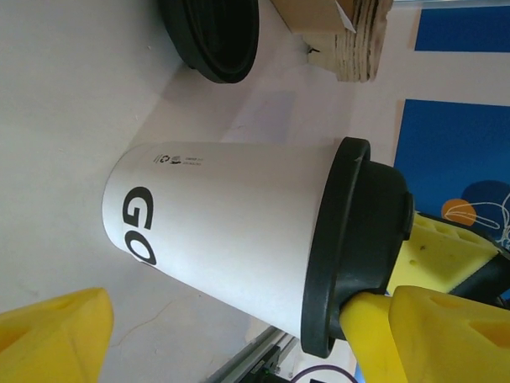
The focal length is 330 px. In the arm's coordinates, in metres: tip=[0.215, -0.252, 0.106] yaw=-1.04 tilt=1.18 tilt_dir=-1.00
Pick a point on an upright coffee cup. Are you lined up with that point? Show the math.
Upright coffee cup: at (228, 231)
Going straight down, the gripper lands at: (31, 237)
Offset right in the image ~ 0.026 m
Offset up in the image ~ 0.005 m
Image right, in the arm's axes = (cos(yaw), sin(yaw)) = (cos(-1.04), sin(-1.04)) = (0.506, -0.862)
Image up, in the arm's axes = (-sin(yaw), cos(yaw)) = (0.862, 0.506)
Move = offset right * image right + offset up * image up = 0.026 * (0.506, -0.862) + 0.005 * (0.862, 0.506) = (0.017, -0.020) m
New position = tip + move = (0.215, -0.252) + (0.017, -0.020) = (0.232, -0.272) m
Length of the move = sqrt(0.017**2 + (-0.020)**2) = 0.026 m
Lined up (within 0.02 m)? 0.026 >= 0.02, so no
